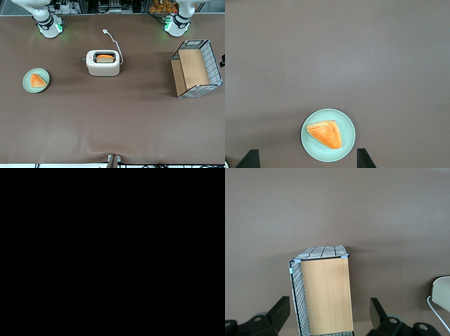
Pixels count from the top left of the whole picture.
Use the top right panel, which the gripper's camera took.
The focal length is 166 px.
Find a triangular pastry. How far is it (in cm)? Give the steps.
Pixel: (325, 134)
Edge pixels: (313, 137), (340, 133)
Span in pixels = sqrt((340 - 313)**2 + (137 - 133)**2) = 27 px
Real span ~ 10.2 cm
Depth = focal length * real span / span in pixels = 166 * 10.2 / 27 = 62.7 cm
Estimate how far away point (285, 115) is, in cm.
63.3
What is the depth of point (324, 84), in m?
0.632
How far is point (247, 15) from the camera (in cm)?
62.5
